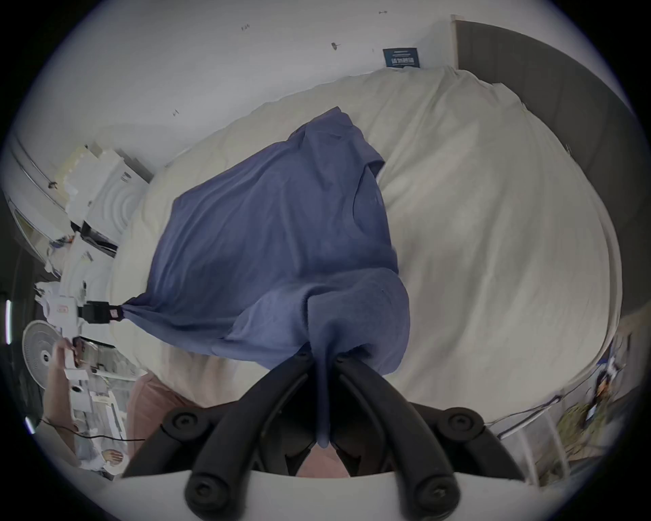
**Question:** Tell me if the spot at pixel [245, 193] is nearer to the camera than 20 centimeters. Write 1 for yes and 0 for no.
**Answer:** 0

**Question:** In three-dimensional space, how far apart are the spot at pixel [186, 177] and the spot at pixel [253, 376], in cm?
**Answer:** About 78 centimeters apart.

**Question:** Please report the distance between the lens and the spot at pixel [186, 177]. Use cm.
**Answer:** Depth: 60 centimeters.

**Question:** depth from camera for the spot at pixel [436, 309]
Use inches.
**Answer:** Depth: 8 inches.

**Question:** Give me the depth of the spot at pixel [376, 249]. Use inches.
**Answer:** Somewhere near 9 inches.

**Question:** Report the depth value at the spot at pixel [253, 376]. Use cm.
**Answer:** About 24 centimeters.

